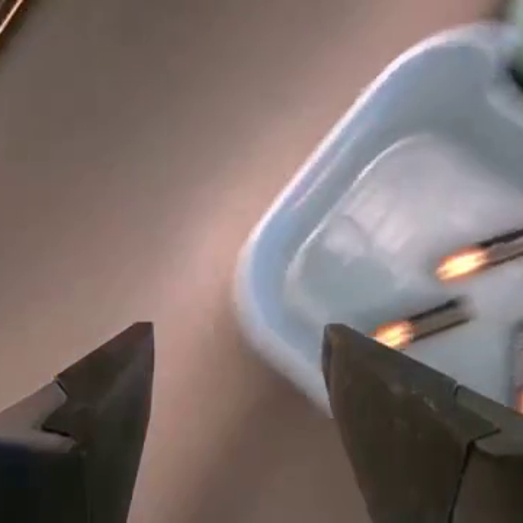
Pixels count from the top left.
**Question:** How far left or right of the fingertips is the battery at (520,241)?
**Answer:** Best guess: 5.8in to the right.

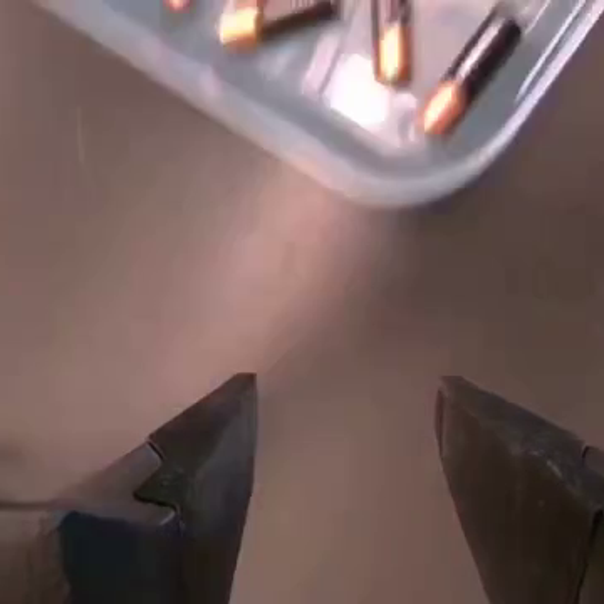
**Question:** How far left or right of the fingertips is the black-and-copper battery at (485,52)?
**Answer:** Best guess: 2.3in to the right.

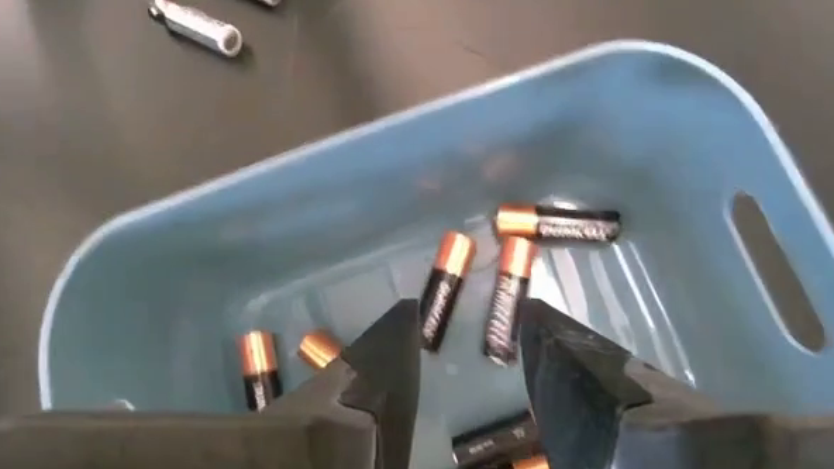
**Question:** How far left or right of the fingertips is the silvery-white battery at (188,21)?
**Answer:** Best guess: 5.3in to the left.

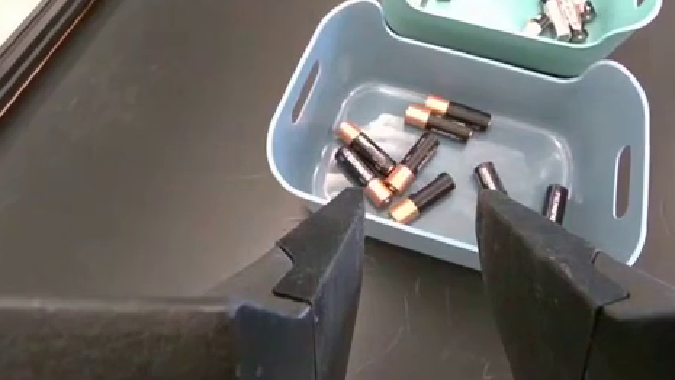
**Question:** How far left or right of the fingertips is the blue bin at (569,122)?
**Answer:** Best guess: 4.8in to the right.

